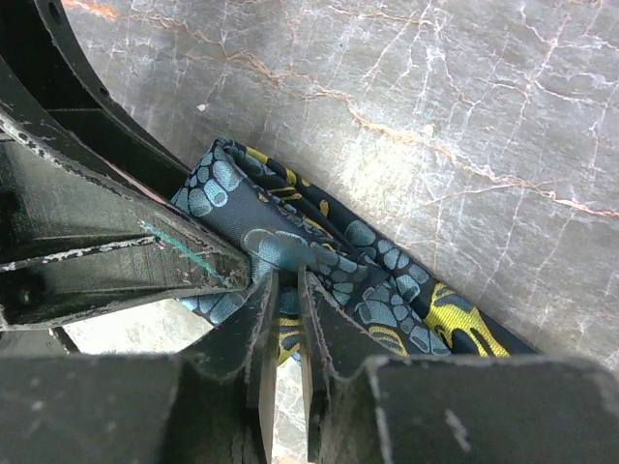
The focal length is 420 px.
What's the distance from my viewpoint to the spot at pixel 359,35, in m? 0.167
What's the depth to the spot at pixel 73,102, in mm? 150
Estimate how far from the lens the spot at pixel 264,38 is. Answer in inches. 7.2
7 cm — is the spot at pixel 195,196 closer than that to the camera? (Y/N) N
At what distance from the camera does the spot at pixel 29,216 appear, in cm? 12.6
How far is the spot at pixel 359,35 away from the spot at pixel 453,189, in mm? 72
